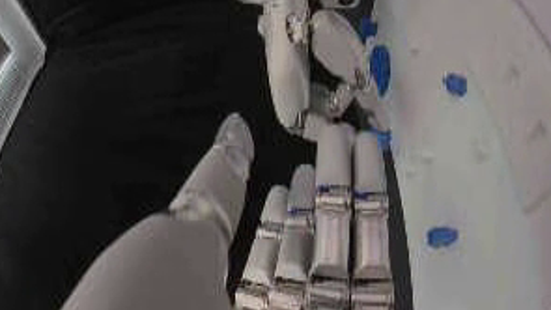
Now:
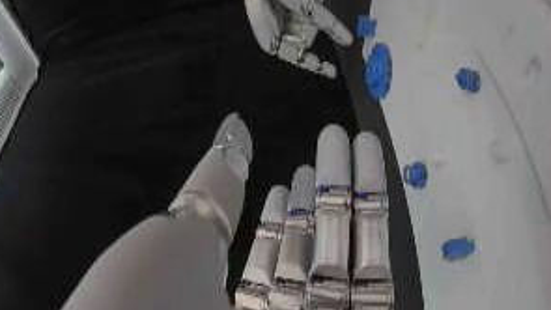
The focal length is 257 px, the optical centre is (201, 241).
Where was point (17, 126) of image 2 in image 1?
[23, 110]
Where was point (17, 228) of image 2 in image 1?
[23, 211]
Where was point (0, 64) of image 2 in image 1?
[7, 49]
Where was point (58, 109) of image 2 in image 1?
[64, 95]
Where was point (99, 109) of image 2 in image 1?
[106, 96]
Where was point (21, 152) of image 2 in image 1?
[27, 136]
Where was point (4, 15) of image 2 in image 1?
[11, 1]
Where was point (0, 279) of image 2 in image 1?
[6, 261]
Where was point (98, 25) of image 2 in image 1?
[104, 12]
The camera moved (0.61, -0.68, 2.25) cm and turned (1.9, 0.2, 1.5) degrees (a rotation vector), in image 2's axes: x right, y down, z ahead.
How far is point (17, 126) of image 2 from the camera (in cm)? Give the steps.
In image 1: (23, 110)
Lens distortion: too large to triangulate
Depth by eye ≈ 116.8 cm
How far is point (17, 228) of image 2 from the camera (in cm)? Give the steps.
In image 1: (23, 211)
Lens distortion: too large to triangulate
Depth by eye ≈ 86.9 cm
